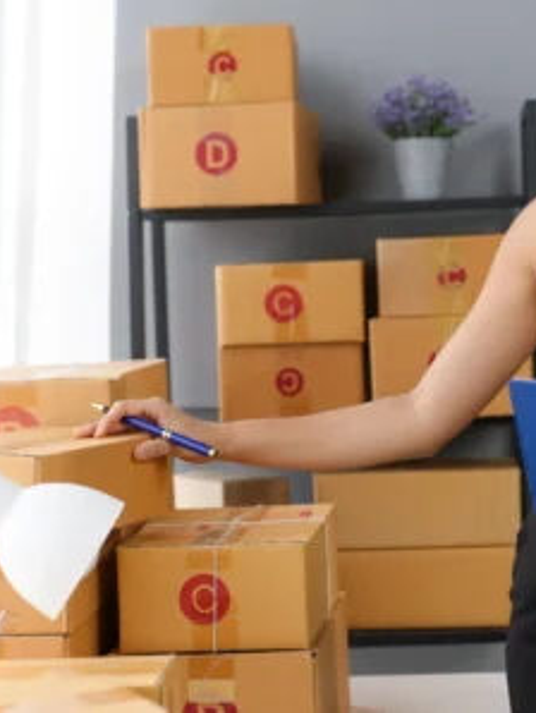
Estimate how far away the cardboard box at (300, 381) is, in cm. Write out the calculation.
Edge pixels: (218, 384), (365, 378)
Real span ≈ 30.4 cm
Span in pixels = √((365 - 218)² + (384 - 378)²) = 147 px
Focal length ≈ 1470 px
Depth = focal length · real span / span in pixels = 1470 · 30.4 / 147 = 304.0 cm
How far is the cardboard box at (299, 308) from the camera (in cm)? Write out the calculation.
Edge pixels: (215, 306), (364, 300)
Real span ≈ 30.5 cm
Span in pixels = √((364 - 215)² + (306 - 300)²) = 149 px
Depth = focal length · real span / span in pixels = 1470 · 30.5 / 149 = 300.9 cm
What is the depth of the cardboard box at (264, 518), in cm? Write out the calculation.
Edge pixels: (178, 510), (338, 589)
Real span ≈ 23.2 cm
Span in pixels = √((338 - 178)² + (589 - 510)²) = 178 px
Depth = focal length · real span / span in pixels = 1470 · 23.2 / 178 = 191.6 cm
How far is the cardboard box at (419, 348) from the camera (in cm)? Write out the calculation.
Edge pixels: (369, 346), (534, 374)
Real span ≈ 34.3 cm
Span in pixels = √((534 - 369)² + (374 - 346)²) = 167 px
Depth = focal length · real span / span in pixels = 1470 · 34.3 / 167 = 301.9 cm
